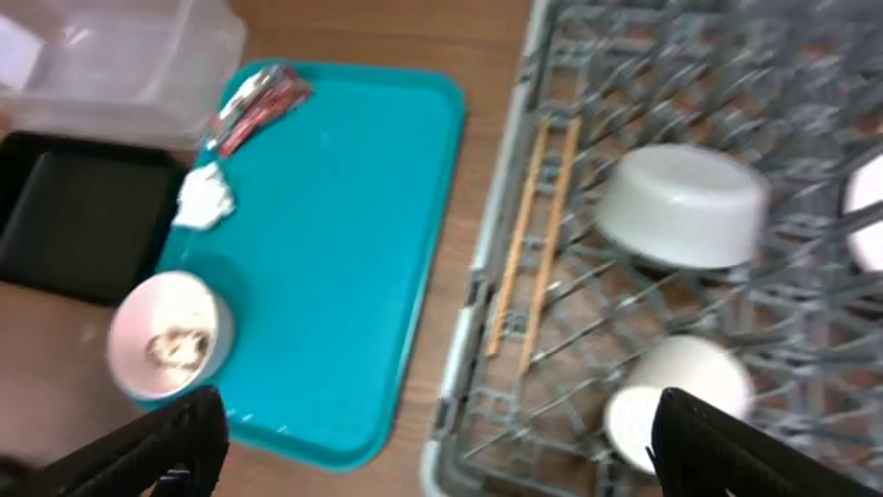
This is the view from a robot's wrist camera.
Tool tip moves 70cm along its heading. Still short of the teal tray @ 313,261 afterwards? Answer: No
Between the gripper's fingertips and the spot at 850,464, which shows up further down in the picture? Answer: The spot at 850,464
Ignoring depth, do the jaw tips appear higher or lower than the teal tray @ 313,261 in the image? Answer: Lower
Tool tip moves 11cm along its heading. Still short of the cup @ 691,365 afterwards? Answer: Yes
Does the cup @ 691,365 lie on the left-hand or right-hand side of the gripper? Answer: Right
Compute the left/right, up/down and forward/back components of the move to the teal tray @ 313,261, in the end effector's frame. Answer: 134mm left, then 140mm down, then 353mm forward
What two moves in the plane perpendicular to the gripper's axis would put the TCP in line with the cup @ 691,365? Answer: 171mm right, then 126mm down
